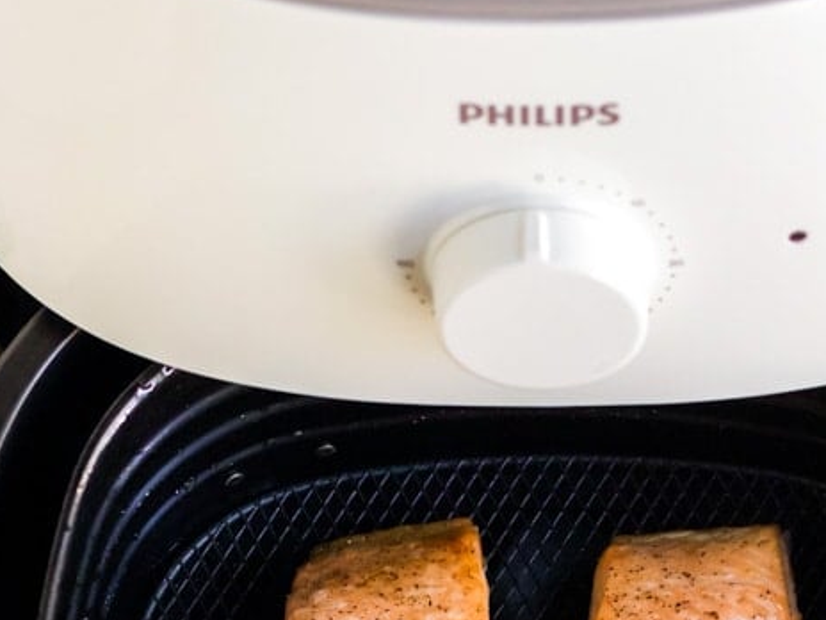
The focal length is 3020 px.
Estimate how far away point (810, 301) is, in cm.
64.9
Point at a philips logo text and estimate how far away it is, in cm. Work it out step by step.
Location: (540, 113)
Endpoints: (460, 113), (620, 113)
Span in pixels = 620 − 460 = 160 px
Physical span ≈ 3.2 cm
Depth = focal length × physical span / span in pixels = 3020 × 3.2 / 160 = 60.4 cm
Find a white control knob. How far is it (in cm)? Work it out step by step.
Location: (543, 293)
Endpoints: (431, 293), (652, 291)
Span in pixels = √((652 − 431)² + (293 − 291)²) = 221 px
Physical span ≈ 4.5 cm
Depth = focal length × physical span / span in pixels = 3020 × 4.5 / 221 = 61.5 cm
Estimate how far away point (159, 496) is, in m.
0.783
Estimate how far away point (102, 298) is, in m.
0.666
